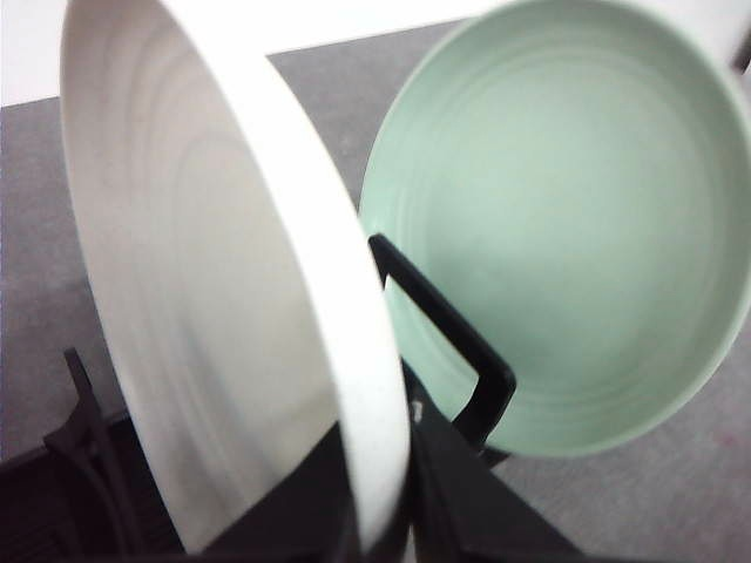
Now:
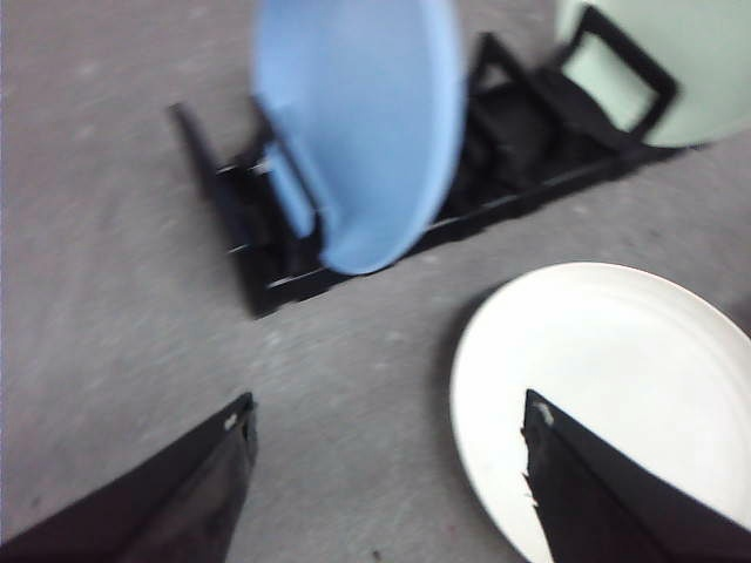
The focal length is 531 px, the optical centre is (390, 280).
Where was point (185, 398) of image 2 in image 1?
out of view
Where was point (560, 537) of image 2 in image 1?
on the gripper
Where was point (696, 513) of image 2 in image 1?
on the gripper
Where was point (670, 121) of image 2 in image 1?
[509, 410]
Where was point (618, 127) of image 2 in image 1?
[439, 413]
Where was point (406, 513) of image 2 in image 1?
out of view
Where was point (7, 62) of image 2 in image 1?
out of view
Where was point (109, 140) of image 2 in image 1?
out of view
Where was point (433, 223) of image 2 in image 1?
out of view
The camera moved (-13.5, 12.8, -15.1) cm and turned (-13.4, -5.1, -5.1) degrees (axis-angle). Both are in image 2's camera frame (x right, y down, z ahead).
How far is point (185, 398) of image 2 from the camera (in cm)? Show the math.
In image 1: out of view, so can't triangulate
Depth ~ 32.0 cm
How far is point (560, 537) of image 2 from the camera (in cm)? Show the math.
In image 1: it moves with the camera, so can't triangulate
Depth ~ 10.4 cm
